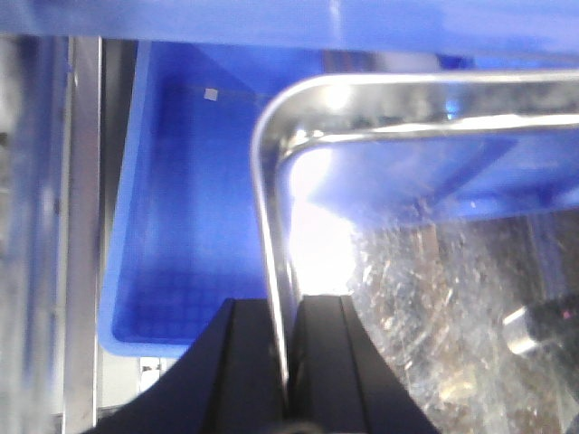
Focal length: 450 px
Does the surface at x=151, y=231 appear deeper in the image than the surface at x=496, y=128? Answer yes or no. yes
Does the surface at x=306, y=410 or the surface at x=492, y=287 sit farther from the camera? surface at x=492, y=287
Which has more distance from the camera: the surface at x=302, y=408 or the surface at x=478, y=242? surface at x=478, y=242
